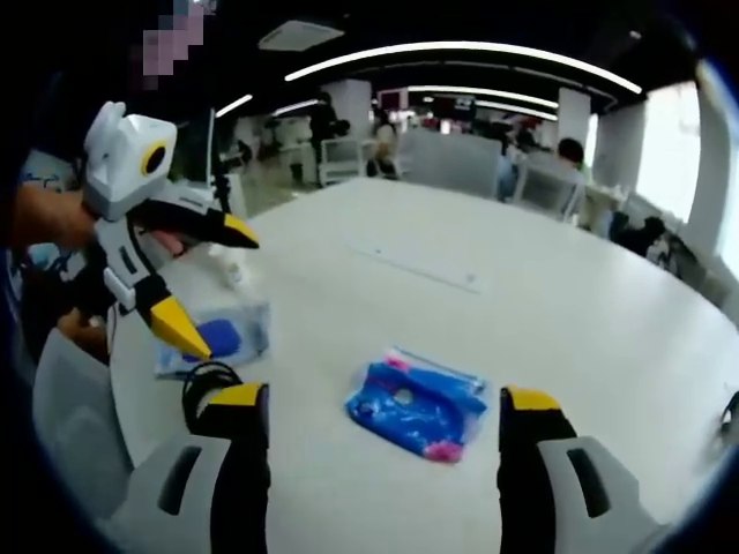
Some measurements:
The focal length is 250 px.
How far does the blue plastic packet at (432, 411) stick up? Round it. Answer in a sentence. It stands 4 centimetres high.
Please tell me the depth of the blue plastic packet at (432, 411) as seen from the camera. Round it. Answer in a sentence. Its depth is about 22 centimetres.
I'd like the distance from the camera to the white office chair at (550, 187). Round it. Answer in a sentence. The depth is 124 centimetres.
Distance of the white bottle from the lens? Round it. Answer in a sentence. The camera is 38 centimetres from the white bottle.
